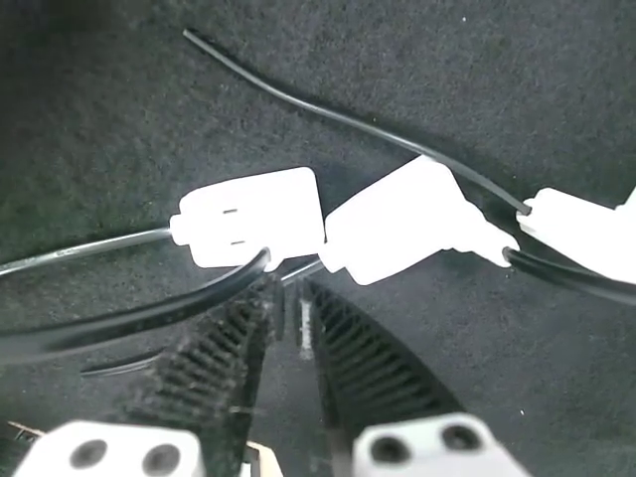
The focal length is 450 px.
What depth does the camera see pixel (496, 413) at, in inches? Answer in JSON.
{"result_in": 8.6}

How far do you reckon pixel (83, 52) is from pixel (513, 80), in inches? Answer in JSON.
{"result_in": 5.9}

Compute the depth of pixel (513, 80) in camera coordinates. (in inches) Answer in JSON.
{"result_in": 6.2}

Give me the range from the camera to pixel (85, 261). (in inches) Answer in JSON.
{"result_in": 7.4}

